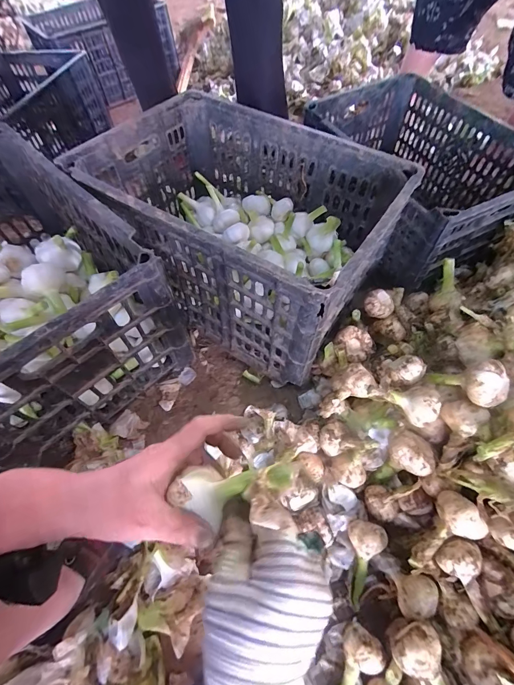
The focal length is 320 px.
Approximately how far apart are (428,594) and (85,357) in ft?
1.669

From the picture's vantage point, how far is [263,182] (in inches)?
27.26

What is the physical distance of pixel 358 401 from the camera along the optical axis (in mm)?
525

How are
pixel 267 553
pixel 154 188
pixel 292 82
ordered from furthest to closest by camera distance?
pixel 292 82
pixel 154 188
pixel 267 553

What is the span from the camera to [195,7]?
1919 millimetres

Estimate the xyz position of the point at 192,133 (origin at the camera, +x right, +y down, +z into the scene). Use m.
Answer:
(-0.134, -0.437, 0.663)

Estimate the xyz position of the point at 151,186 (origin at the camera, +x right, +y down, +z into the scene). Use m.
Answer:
(-0.207, -0.306, 0.624)

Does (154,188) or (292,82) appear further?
(292,82)

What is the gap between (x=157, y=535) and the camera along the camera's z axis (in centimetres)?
21.9

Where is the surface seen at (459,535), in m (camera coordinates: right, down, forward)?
(0.241, 0.230, 0.378)

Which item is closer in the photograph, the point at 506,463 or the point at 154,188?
the point at 506,463

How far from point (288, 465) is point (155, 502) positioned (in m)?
0.293

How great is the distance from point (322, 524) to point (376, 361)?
261 millimetres

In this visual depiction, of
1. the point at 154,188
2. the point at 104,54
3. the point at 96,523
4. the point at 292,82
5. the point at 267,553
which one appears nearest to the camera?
the point at 267,553

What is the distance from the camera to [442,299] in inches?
22.53

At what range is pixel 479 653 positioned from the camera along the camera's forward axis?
0.340m

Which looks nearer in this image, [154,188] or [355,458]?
[355,458]

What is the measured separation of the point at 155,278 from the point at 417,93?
809 millimetres

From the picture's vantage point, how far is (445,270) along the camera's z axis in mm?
558

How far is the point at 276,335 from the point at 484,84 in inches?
60.35

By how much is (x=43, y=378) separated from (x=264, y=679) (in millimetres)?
355

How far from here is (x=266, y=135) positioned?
2.011 feet

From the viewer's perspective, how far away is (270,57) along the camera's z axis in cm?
86.9
